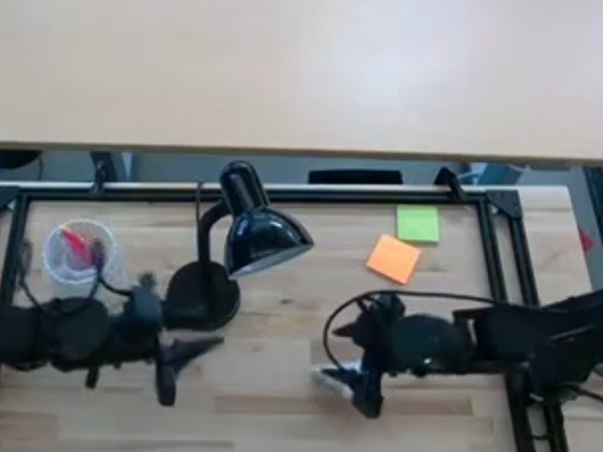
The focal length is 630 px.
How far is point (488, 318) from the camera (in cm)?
77.8
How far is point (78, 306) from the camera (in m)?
0.728
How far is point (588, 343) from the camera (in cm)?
85.9
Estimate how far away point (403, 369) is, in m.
0.847
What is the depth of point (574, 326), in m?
0.729
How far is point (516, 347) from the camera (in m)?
0.752
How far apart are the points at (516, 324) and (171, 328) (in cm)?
44.1
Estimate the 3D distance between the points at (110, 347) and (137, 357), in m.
0.039
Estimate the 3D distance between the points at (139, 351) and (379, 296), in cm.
34.9
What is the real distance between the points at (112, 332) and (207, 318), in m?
0.131
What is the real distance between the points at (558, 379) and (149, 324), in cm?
57.2
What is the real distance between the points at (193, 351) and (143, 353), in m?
0.065
